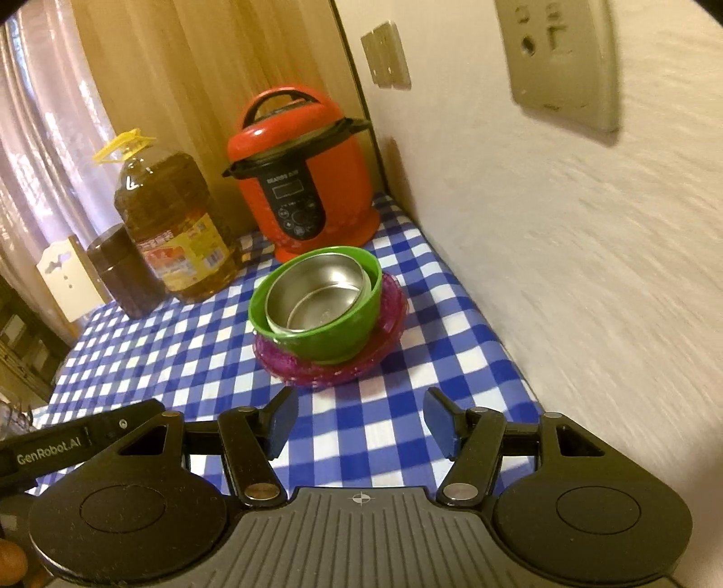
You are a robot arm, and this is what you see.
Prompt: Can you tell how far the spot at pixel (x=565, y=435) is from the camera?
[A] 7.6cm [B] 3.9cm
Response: [A] 7.6cm

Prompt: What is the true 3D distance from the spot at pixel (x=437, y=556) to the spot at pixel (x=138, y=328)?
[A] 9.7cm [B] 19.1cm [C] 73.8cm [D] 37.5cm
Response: [C] 73.8cm

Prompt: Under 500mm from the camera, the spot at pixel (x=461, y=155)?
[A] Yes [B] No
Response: [A] Yes

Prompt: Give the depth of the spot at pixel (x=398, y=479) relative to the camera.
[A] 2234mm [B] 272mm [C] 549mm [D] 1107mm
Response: [B] 272mm

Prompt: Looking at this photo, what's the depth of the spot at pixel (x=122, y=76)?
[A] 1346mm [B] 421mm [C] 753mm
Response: [B] 421mm

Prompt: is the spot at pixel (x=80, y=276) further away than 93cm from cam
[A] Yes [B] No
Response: [A] Yes

